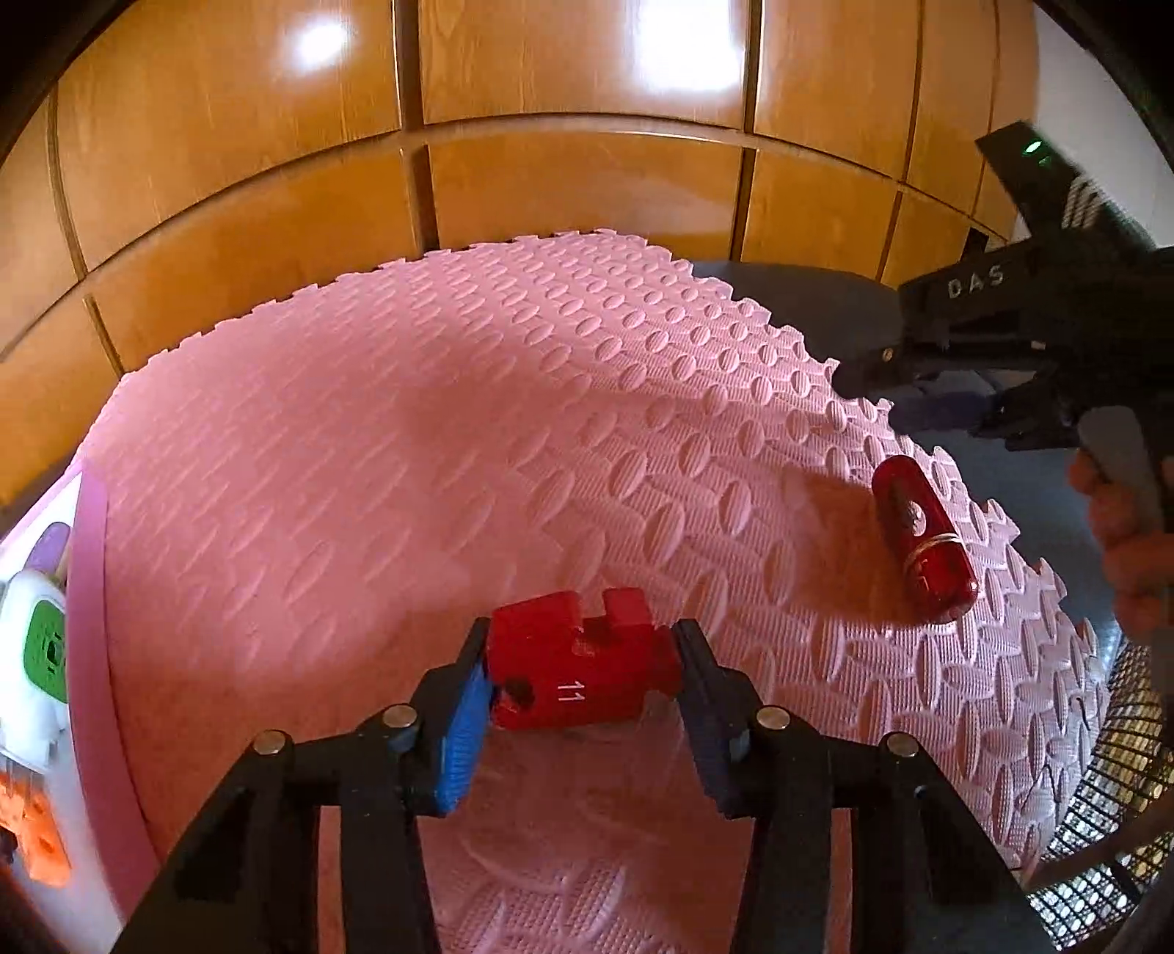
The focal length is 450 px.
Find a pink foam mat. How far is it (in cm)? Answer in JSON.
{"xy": [440, 456], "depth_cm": 18.4}
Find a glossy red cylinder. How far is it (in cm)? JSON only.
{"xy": [924, 539], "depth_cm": 13.0}
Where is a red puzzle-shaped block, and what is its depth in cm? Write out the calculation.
Position in the image: (580, 672)
Edge pixels: (486, 668), (674, 648)
Size in pixels = √((674 - 486)² + (668 - 648)²) = 189 px
Real size ≈ 4.4 cm
Depth = focal length × real size / size in pixels = 450 × 4.4 / 189 = 10.5 cm
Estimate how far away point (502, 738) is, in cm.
11.0
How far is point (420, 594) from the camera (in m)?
0.14
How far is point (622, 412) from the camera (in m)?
0.21
